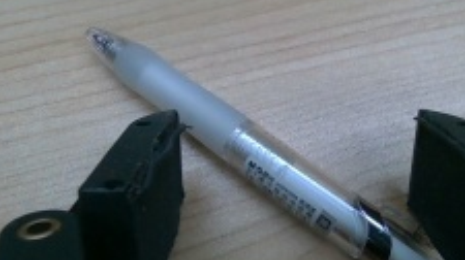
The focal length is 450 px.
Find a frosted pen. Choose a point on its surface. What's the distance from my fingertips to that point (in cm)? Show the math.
Where the fingertips would meet: at (292, 147), depth ≈ 11.4 cm
Frosted pen: at (335, 211), depth ≈ 10.0 cm
Ahead = object depth − fingertip depth = 10.0 − 11.4 = -1.4 cm
Right of the fingertips ≈ 0.8 cm
Down from the fingertips ≈ 1.3 cm
Straight-line distance = √(ahead² + right² + down²) = √((-1.4)² + 0.8² + 1.3²) = 2.1 cm
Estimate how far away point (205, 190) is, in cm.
11.3
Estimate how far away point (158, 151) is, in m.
0.081
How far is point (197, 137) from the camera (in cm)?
11.5
